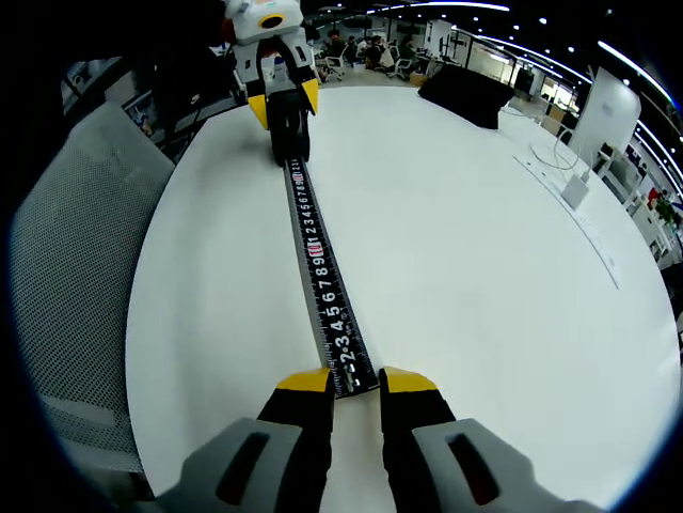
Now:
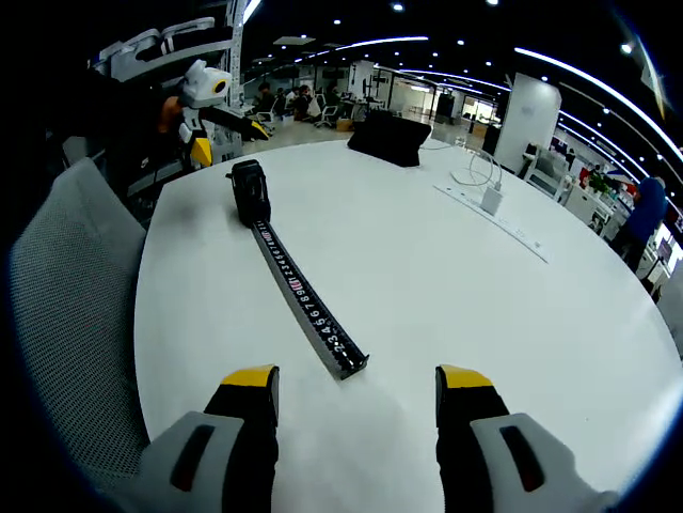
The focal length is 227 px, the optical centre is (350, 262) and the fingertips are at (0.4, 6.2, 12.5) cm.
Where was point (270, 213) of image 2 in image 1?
[309, 151]
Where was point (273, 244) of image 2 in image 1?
[303, 189]
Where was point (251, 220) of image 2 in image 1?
[284, 157]
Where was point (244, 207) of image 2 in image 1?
[278, 143]
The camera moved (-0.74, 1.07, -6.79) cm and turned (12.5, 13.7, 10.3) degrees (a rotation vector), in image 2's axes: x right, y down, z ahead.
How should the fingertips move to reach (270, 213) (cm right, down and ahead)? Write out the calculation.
Match in image 1: (309, 151)
Lens distortion: small
Corrected for the turn = (309, 151) rotated by (-12.5, -13.7, -10.3) degrees = (239, 215)
Disparity in x = 239 − 270 = -31 px
Pixels from centre = 239 − 350 = -111 px
Depth = (focal length × move right − pixels from centre × move ahead) / disparity = (227 × (-0.74) − (-111) × (-6.79)) / (-31) = (-167.98 − 753.69) / (-31) = -921.67 / (-31) = 29.7 cm
Right of the camera ≈ -11.1 cm
Down from the camera ≈ -6.9 cm
From the fingertips = (right, down, depth) − fingertips = (-11.1, -6.9, 29.7) − (0.4, 6.2, 12.5) = (-11.5, -13.1, 17.2) cm
Between the fingers? no
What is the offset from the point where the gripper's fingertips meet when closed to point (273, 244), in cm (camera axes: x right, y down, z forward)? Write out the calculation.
Match in image 1: (303, 189)
Lens distortion: small
Corrected for the turn = (303, 189) rotated by (-12.5, -13.7, -10.3) degrees = (237, 252)
Disparity in x = 237 − 273 = -36 px
Pixels from centre = 237 − 350 = -113 px
Depth = (focal length × move right − pixels from centre × move ahead) / disparity = (227 × (-0.74) − (-113) × (-6.79)) / (-36) = (-167.98 − 767.27) / (-36) = -935.25 / (-36) = 26.0 cm
Right of the camera ≈ -9.2 cm
Down from the camera ≈ -2.2 cm
From the fingertips = (right, down, depth) − fingertips = (-9.2, -2.2, 26.0) − (0.4, 6.2, 12.5) = (-9.6, -8.4, 13.5) cm
Between the fingers? no
